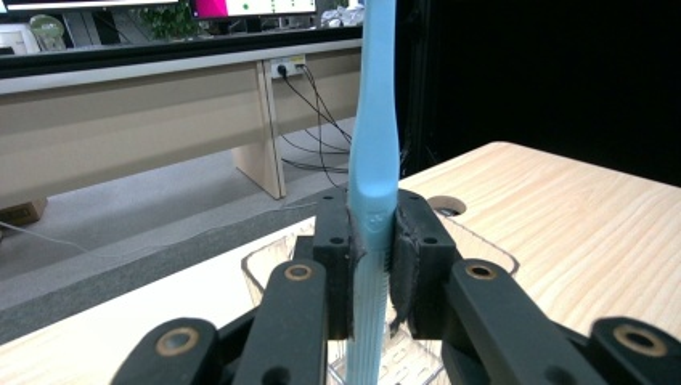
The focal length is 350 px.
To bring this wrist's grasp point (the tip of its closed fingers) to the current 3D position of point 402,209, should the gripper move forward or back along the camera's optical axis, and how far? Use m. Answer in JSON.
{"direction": "back", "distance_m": 0.019}

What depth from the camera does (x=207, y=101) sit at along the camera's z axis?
1.474m

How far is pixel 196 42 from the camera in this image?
88.5cm

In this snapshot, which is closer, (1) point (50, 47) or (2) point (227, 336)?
(2) point (227, 336)

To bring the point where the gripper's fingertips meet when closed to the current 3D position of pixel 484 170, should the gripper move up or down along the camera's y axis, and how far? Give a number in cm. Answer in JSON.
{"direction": "up", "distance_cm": 3.9}

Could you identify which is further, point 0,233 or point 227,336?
point 0,233

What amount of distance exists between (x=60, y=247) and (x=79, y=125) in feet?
2.299

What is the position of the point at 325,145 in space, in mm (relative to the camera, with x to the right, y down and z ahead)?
(-87, -270, 1979)

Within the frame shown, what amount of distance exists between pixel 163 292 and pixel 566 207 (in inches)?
17.53

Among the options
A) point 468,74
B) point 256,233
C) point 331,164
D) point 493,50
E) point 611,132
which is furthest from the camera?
point 331,164

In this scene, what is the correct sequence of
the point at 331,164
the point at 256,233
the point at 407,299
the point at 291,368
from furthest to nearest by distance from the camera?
the point at 331,164 > the point at 256,233 > the point at 407,299 > the point at 291,368

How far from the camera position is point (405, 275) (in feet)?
0.268

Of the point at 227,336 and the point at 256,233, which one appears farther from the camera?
the point at 256,233

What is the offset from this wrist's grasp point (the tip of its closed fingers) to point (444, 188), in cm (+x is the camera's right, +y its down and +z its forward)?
(12.8, -1.3, 35.1)

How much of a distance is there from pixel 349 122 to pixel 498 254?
1.762 metres

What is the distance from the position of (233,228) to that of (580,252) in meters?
1.547

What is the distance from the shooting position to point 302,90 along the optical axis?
5.437 feet

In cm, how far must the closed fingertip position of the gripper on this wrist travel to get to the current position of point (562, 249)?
31.4

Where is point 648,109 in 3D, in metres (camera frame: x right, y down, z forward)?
(0.755, -0.204, 0.850)

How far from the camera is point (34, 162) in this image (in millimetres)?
1254

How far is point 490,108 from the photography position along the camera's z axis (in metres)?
1.200

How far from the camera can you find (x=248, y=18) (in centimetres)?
170.2

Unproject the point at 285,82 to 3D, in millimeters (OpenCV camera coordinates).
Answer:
(-255, -506, 1598)

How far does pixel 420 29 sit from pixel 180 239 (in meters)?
1.369

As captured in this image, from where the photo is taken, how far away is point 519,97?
3.619 ft

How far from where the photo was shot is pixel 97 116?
1285 mm
